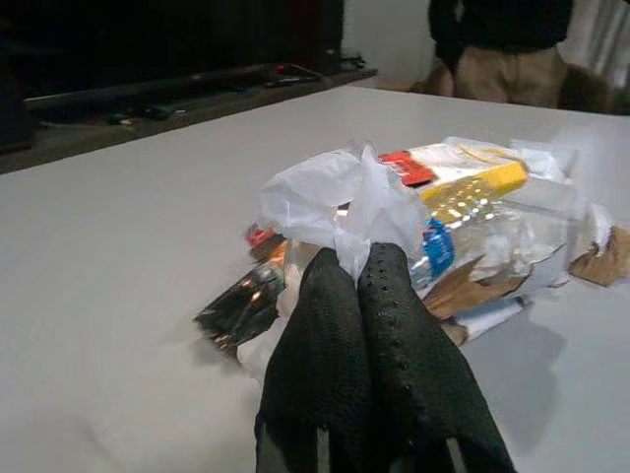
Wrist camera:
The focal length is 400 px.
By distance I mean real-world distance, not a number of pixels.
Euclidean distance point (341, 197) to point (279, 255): 15.1 centimeters
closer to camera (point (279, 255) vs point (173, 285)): Point (279, 255)
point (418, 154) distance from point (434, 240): 12.9 centimeters
